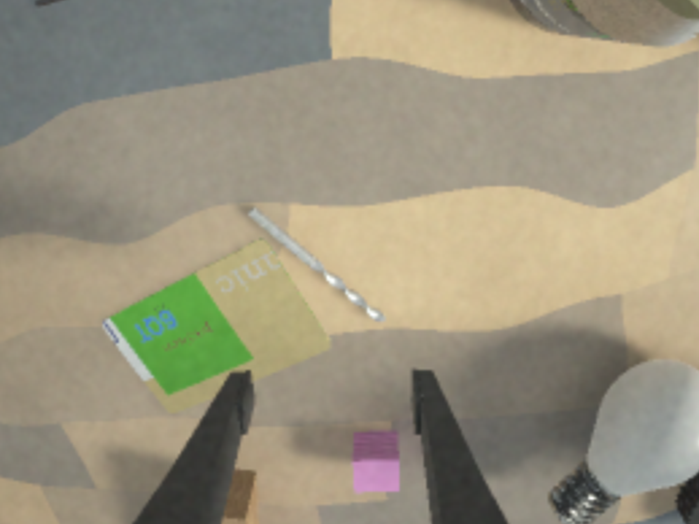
Which one's further back, the bulb at pixel [643, 438] or the card at pixel [217, 328]?
the card

Give me the range from the camera to the point at [225, 330]. Roughly is fine. Don't use digits.
two hundred thirty-two millimetres

From this vantage point, how far off is the point at [503, 271]? Roughly is fine. Don't use digits.
two hundred nineteen millimetres

Estimate the real-world distance between the card at pixel [217, 328] and the point at [225, 330]. Roughly is fine. Don't use digits.
three millimetres

How far into the scene is the block at pixel [376, 463], counting from the camera? Roughly is fine. Don't use digits.
two hundred thirty-five millimetres

the depth at the point at [519, 25]? Roughly is fine. Don't use digits.
one hundred eighty-two millimetres

